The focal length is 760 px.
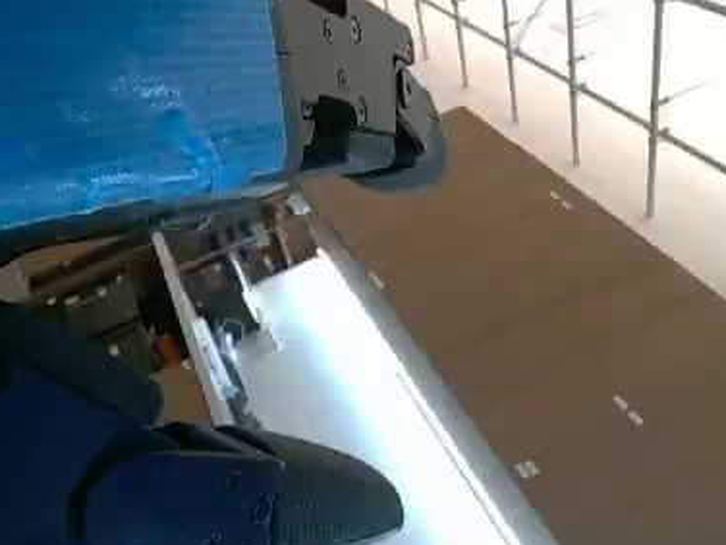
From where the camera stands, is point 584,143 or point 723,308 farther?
point 584,143

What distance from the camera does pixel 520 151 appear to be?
134.23 inches

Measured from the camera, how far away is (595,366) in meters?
2.388

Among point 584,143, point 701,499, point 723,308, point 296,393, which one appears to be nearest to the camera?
point 701,499

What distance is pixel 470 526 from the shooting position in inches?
96.39

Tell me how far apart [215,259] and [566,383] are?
197.0 centimetres

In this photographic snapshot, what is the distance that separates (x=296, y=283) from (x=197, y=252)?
2.289ft

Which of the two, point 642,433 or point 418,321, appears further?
point 418,321

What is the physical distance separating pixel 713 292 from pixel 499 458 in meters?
0.922

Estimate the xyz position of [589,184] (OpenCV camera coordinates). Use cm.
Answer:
(105.3, -40.4, 366.8)

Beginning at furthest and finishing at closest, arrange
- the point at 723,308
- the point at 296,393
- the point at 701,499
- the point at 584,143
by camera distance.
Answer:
the point at 584,143 → the point at 296,393 → the point at 723,308 → the point at 701,499

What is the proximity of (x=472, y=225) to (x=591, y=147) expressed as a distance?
109.6 cm

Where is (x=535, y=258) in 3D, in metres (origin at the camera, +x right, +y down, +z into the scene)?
(0.629, -0.049, 2.849)

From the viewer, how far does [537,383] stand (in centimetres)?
239.2

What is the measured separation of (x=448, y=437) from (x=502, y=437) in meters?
0.239

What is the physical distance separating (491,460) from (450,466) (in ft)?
1.135

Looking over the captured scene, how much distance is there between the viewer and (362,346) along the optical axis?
3.205m

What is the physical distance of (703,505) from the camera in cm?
195.8

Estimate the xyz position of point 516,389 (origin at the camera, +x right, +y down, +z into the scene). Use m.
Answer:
(0.476, 0.367, 2.389)

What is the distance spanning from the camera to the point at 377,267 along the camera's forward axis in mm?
3012

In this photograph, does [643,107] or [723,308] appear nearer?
[723,308]

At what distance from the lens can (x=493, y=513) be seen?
221.6 cm

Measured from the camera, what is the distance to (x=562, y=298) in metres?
2.656
